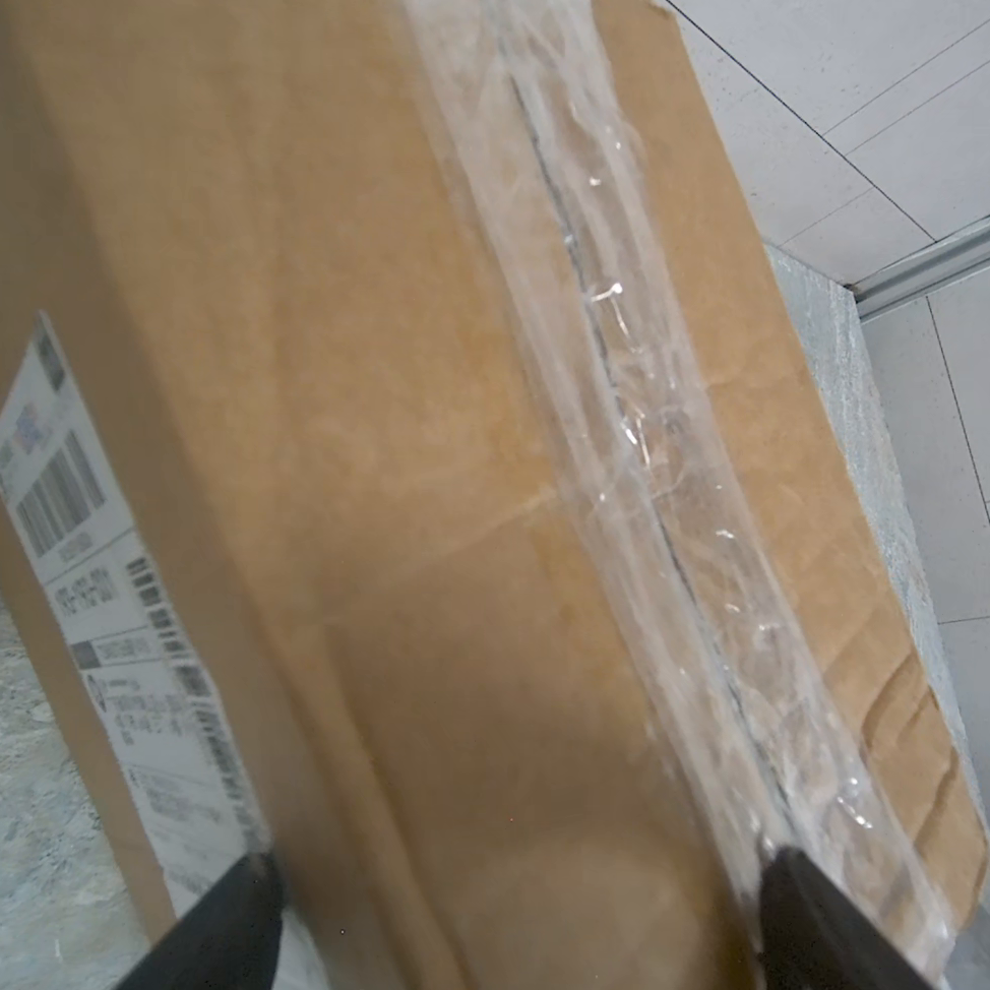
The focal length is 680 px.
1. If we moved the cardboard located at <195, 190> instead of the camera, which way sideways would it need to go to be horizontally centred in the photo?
right
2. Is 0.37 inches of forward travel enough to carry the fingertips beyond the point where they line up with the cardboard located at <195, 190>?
no
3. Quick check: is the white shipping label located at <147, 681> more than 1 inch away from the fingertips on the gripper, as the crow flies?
yes
